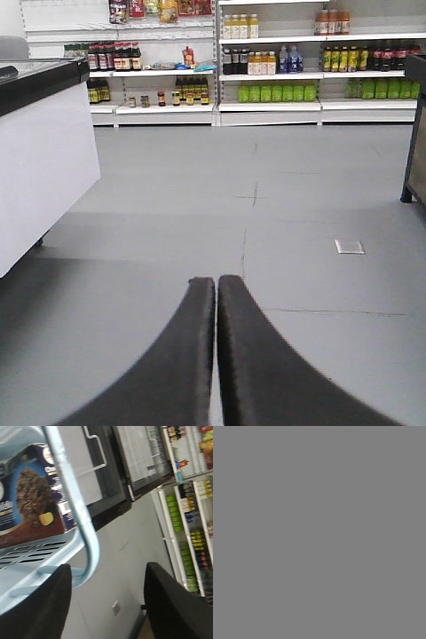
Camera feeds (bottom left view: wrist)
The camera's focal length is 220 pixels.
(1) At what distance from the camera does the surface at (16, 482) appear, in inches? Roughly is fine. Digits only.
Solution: 12
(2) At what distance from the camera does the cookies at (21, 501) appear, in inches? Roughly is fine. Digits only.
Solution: 12
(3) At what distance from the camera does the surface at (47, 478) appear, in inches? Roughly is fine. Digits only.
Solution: 11
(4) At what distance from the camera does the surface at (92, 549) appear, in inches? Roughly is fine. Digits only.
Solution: 7
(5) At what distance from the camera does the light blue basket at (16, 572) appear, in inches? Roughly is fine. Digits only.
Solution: 10
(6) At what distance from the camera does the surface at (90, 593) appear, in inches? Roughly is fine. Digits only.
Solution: 76
